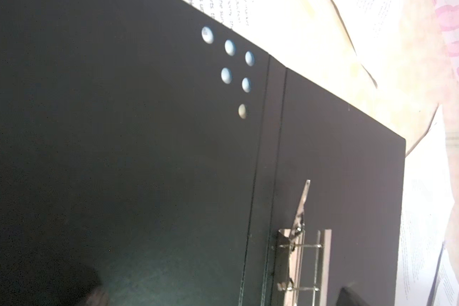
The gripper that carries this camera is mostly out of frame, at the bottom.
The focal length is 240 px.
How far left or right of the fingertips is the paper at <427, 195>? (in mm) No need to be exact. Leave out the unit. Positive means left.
-334

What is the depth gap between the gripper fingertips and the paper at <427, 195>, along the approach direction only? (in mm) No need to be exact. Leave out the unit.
251

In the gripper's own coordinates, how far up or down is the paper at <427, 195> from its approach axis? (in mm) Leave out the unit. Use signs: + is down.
121

